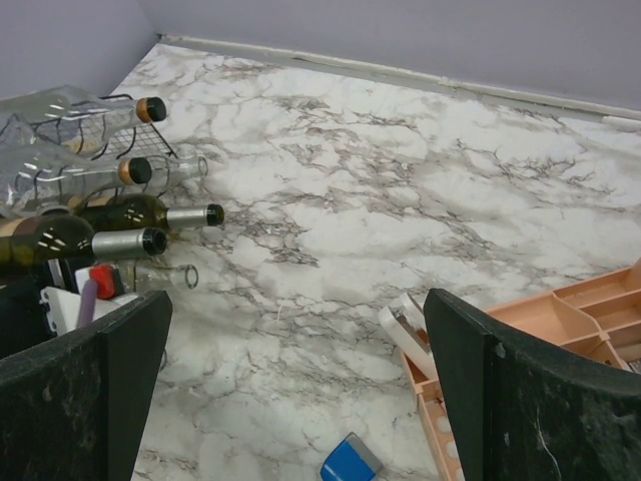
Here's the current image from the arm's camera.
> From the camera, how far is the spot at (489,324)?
Close to 108 mm.
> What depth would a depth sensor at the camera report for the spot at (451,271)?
I'd estimate 510 mm.
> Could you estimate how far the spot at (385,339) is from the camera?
485 mm from the camera.
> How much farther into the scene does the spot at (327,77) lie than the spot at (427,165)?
Close to 130 mm.
